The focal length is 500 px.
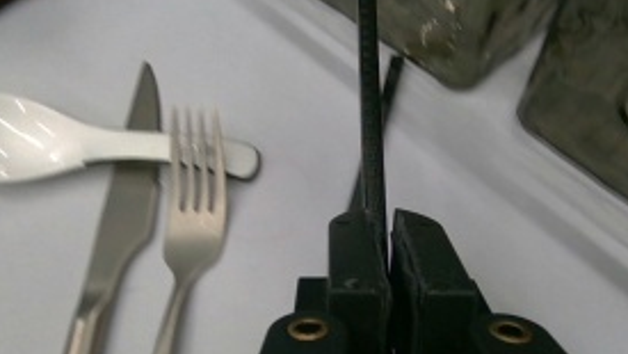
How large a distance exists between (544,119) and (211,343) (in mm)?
147

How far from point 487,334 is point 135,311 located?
0.470ft

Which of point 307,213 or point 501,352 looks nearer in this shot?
point 501,352

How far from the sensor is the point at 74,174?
0.213 meters

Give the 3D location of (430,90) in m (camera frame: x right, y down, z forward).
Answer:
(0.051, -0.037, 0.217)

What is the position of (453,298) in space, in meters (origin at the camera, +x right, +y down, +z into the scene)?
(0.020, 0.017, 0.068)

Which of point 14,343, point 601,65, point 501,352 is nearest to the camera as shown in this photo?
point 501,352

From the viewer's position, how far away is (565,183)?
0.610 feet

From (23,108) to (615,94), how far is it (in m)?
0.227

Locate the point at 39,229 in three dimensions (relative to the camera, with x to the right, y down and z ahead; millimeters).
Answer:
(-109, 21, 200)

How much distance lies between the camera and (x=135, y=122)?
223mm

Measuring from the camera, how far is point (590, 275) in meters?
0.165

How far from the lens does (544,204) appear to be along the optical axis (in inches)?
7.15

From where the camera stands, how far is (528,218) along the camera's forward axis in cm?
17.9

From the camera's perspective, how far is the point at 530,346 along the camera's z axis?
6.2cm

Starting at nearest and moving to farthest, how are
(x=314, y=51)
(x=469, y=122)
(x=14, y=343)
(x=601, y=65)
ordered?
1. (x=601, y=65)
2. (x=14, y=343)
3. (x=469, y=122)
4. (x=314, y=51)

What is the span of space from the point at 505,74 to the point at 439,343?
6.92 inches

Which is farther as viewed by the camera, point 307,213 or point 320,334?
point 307,213

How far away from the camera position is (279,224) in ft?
0.620

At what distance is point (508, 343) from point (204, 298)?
13.2 centimetres

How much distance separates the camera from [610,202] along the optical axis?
0.179 meters

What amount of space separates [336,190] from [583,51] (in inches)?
3.79

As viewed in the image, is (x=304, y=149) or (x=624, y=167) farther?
(x=304, y=149)
